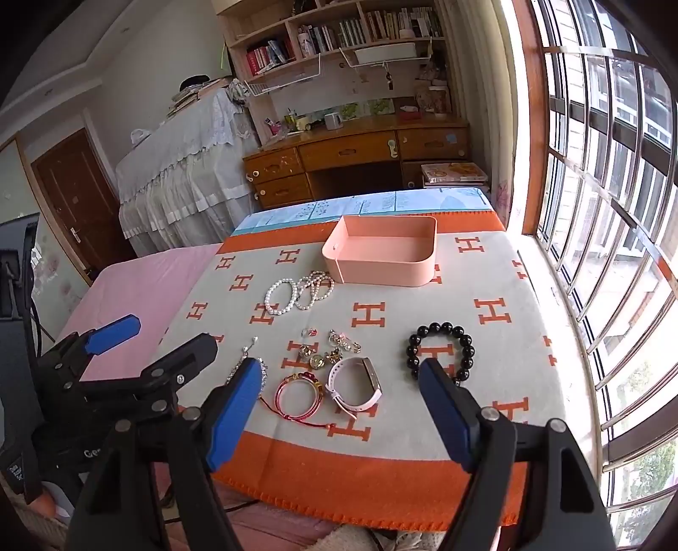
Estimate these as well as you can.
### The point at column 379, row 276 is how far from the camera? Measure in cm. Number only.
37.9

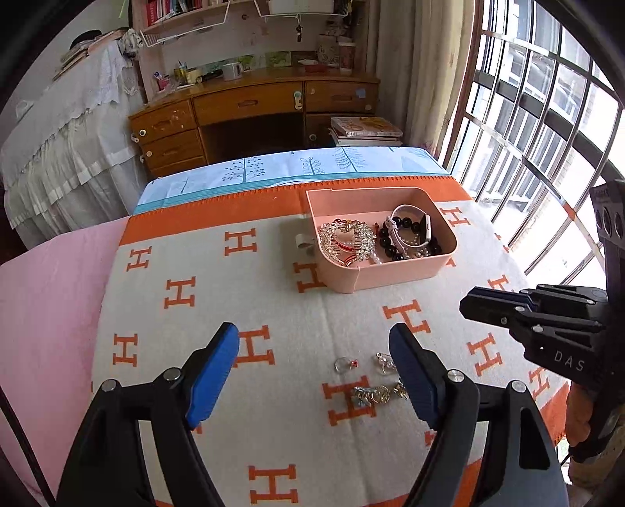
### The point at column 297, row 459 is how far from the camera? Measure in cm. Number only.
16.8

